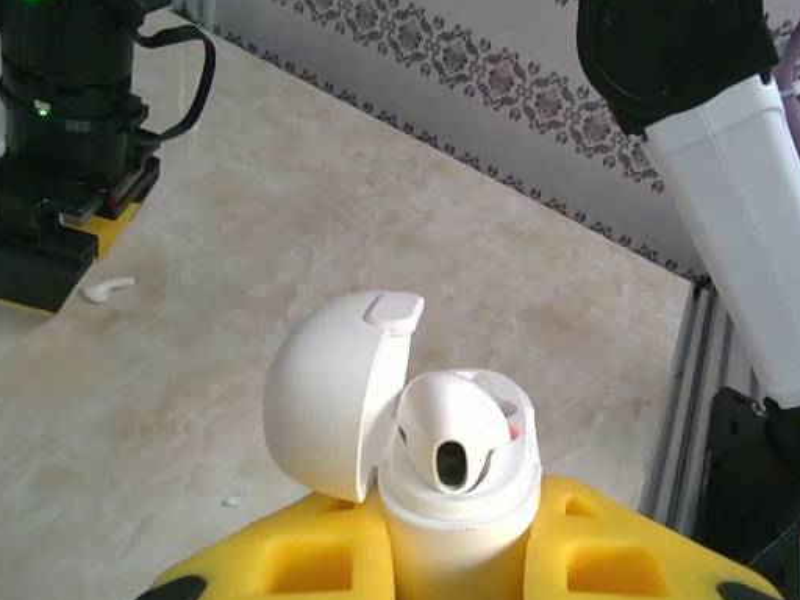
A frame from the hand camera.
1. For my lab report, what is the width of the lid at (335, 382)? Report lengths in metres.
0.016 m
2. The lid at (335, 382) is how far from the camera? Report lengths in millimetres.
71 mm
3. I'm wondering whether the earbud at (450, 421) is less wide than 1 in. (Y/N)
Y
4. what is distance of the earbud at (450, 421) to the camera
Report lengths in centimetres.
7.3 cm
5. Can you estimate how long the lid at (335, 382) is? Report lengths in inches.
1.1 in
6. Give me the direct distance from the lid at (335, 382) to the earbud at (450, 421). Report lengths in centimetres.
1.4 cm
